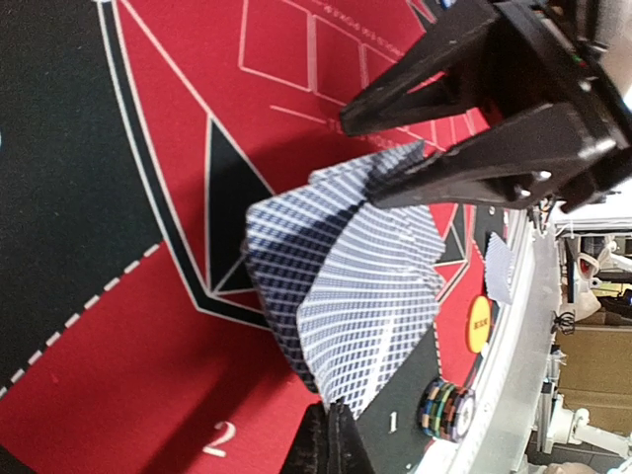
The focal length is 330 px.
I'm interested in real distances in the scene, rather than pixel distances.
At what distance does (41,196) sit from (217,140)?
0.058 m

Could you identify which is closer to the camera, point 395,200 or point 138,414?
point 138,414

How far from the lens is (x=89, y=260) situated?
73mm

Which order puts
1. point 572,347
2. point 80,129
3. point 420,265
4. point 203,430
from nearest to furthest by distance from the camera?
point 80,129
point 203,430
point 420,265
point 572,347

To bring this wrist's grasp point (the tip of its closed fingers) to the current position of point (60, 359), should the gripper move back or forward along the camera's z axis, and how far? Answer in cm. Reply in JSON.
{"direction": "back", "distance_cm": 2.8}

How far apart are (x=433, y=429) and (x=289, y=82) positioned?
0.211m

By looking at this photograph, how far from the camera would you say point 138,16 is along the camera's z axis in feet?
0.256

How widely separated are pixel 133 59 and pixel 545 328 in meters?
0.745

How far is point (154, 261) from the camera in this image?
3.43 inches

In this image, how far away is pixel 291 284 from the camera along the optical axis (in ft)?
0.334

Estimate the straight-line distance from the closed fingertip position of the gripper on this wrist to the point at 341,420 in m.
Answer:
0.017

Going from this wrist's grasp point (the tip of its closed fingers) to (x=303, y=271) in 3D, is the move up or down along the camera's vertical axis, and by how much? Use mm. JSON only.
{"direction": "up", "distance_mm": 45}

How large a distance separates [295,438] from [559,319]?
824 mm

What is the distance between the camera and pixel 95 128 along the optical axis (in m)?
0.073

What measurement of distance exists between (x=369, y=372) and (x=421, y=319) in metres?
0.040

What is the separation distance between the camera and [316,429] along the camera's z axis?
75 millimetres

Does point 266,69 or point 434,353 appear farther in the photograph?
point 434,353

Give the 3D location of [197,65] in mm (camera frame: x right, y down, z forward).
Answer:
(-43, -61, 95)

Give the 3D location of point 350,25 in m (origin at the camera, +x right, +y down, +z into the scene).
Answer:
(0.013, -0.119, 0.152)

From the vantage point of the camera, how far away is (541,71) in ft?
0.299

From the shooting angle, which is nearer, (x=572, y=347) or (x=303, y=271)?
(x=303, y=271)

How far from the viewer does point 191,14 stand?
0.091 metres

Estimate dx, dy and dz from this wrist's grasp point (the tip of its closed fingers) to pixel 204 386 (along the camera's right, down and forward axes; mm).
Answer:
(-40, -7, 2)

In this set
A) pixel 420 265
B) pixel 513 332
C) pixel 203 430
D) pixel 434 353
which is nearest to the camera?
pixel 203 430

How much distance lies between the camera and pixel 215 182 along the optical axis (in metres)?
0.102

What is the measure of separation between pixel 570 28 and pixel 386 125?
0.309 ft

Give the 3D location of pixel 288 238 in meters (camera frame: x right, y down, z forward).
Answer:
(-0.011, -0.003, 0.102)
